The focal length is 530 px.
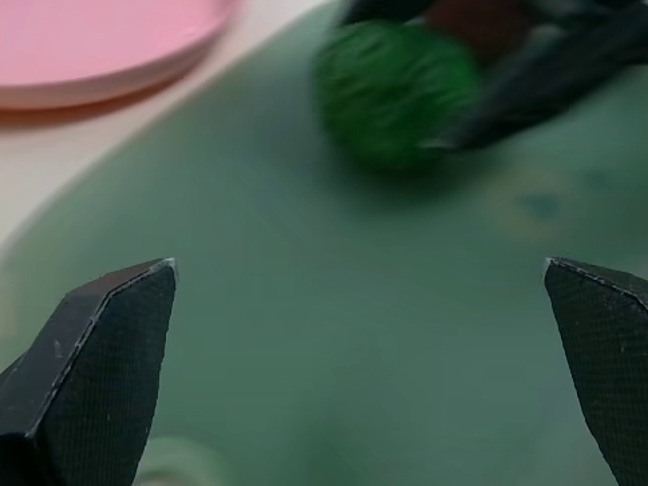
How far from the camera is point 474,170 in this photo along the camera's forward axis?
0.212 meters

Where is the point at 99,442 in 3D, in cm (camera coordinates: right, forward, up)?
(-2.8, 6.6, -2.5)

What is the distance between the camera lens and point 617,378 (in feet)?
0.258

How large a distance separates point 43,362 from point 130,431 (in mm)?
19

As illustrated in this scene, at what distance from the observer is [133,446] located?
0.075m

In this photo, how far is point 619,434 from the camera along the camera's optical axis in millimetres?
79

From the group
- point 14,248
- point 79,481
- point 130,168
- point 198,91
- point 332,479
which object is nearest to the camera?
point 79,481

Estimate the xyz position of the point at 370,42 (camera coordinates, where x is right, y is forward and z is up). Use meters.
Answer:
(0.016, 0.181, 0.070)

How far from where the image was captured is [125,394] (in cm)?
7.4

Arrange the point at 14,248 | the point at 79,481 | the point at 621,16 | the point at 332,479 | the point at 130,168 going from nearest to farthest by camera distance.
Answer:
the point at 79,481, the point at 332,479, the point at 621,16, the point at 14,248, the point at 130,168

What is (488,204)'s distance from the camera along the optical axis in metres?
0.200

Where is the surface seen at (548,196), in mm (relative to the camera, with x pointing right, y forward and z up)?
(86, 203, 18)

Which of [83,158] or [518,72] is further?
[83,158]

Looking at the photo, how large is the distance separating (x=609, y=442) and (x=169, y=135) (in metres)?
0.197

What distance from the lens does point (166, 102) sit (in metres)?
0.242

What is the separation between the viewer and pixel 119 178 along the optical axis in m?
0.206

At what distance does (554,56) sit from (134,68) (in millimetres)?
168

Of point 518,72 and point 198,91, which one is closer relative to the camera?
point 518,72

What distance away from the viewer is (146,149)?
21.9 centimetres

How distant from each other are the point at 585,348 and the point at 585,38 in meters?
0.107

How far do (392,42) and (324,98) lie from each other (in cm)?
3.0

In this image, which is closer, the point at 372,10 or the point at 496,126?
the point at 496,126

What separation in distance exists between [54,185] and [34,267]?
1.69 inches
